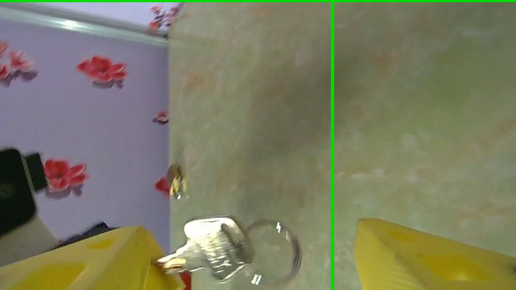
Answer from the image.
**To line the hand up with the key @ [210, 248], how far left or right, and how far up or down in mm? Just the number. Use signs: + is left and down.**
[13, 19]

